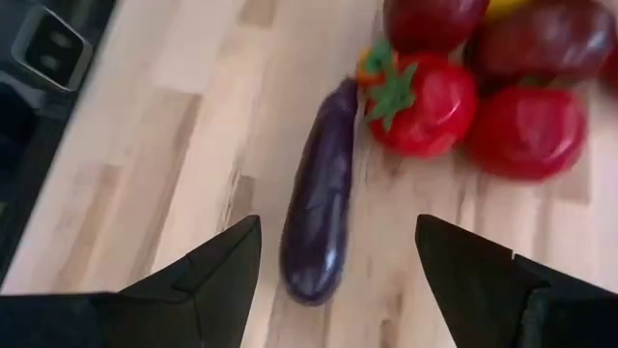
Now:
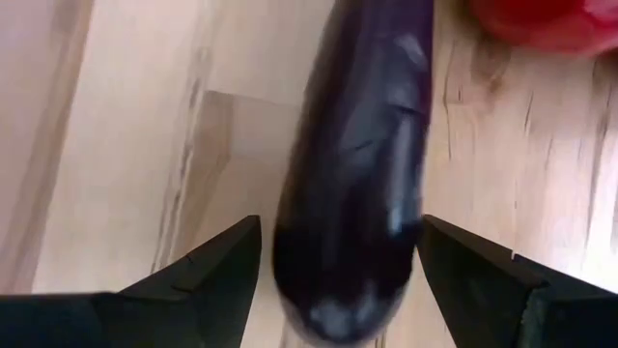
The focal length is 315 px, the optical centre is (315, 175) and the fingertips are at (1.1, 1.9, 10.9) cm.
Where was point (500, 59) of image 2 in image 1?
[396, 160]
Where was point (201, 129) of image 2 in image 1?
[237, 195]
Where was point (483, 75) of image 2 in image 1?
[387, 168]
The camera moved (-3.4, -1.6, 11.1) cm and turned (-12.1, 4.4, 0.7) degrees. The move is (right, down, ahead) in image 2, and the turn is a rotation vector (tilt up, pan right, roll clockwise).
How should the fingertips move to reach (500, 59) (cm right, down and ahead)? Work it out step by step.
In image 1: (396, 160)
Lens distortion: small
With the camera's turn undone = (396, 160) rotated by (12.1, -4.4, -0.7) degrees = (372, 92)
Disparity in x = 372 - 500 = -128 px
Pixels from centre = 372 - 315 = 57 px
Depth = (focal length · move right - pixels from centre · move ahead) / disparity = (315 · (-3.4) - 57 · 11.1) / (-128) = (-1071 - 632.7) / (-128) = -1703.7 / (-128) = 13.3 cm
Right of the camera = (x - centre x) · depth / focal length = (500 - 315) · 13.3 / 315 = 7.8 cm
Down from the camera = (y - centre y) · depth / focal length = (59 - 175) · 13.3 / 315 = -4.9 cm
From the fingertips = (right, down, depth) - fingertips = (7.8, -4.9, 13.3) - (1.1, 1.9, 10.9) = (6.7, -6.8, 2.4) cm
Would the fingertips close on that exact spot? no
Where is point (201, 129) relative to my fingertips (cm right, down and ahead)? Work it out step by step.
In image 1: (237, 195)
Lens distortion: small
With the camera's turn undone = (237, 195) rotated by (12.1, -4.4, -0.7) degrees = (210, 129)
Disparity in x = 210 - 201 = 9 px, too small to triangulate
Estimated depth ≈ 11.9 cm
Right of the camera = (x - centre x) · depth / focal length = (201 - 315) · 11.9 / 315 = -4.3 cm
Down from the camera = (y - centre y) · depth / focal length = (129 - 175) · 11.9 / 315 = -1.7 cm
From the fingertips = (right, down, depth) - fingertips = (-4.3, -1.7, 11.9) - (1.1, 1.9, 10.9) = (-5.4, -3.6, 1.0) cm
Would the fingertips close on that exact spot? no
